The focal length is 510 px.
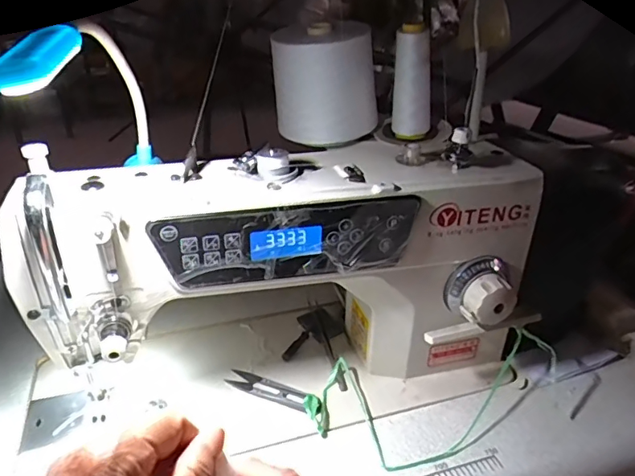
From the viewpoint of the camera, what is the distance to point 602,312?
1.741 feet

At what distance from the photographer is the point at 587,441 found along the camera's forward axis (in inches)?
17.72

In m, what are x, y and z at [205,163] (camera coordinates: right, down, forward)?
(-0.093, -0.062, 0.423)

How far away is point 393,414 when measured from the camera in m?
0.47

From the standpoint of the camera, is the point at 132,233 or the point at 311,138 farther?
the point at 311,138

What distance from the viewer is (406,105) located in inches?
28.48

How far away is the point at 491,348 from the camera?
0.51m

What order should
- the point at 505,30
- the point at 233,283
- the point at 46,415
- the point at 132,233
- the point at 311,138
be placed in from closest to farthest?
the point at 132,233 → the point at 233,283 → the point at 46,415 → the point at 505,30 → the point at 311,138

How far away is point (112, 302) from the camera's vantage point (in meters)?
0.38

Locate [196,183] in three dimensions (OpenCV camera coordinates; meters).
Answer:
(-0.092, -0.041, 0.386)

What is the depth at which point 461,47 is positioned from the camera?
0.69 metres

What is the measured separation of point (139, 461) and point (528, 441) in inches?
13.94

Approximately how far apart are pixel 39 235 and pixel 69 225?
33 mm

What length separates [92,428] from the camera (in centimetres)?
45.2

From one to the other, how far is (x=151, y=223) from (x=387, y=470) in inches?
10.77

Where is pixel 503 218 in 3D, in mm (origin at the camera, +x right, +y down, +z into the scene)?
(159, -17, 434)

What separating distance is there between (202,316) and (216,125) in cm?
174.3

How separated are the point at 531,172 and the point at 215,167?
262 mm

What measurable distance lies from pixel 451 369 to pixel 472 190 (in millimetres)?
196

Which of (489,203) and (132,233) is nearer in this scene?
(132,233)

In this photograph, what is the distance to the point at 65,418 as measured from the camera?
462 millimetres

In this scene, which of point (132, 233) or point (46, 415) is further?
point (46, 415)

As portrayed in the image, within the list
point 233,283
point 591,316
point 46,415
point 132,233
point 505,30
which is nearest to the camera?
point 132,233
